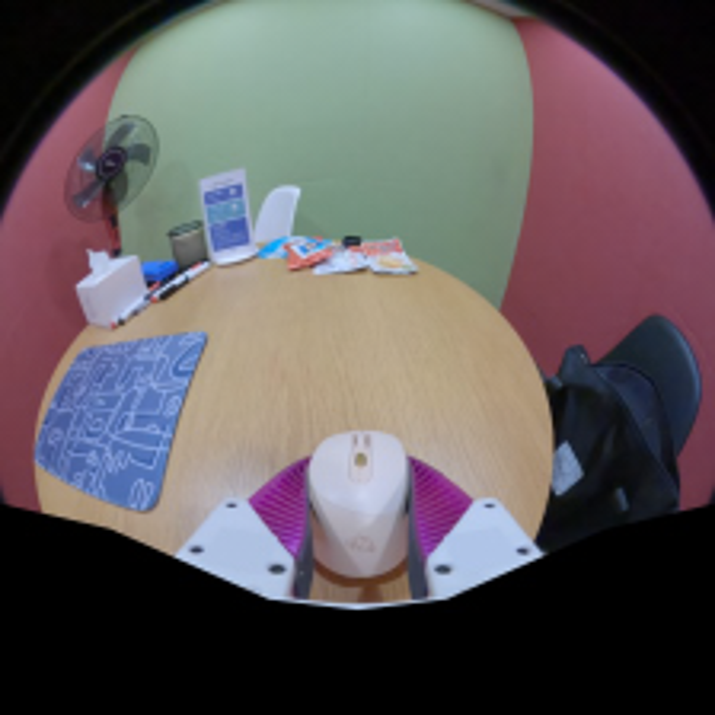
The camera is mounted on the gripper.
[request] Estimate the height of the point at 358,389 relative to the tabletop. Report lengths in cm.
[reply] 0.0
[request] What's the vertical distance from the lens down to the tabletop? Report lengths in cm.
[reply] 20.0
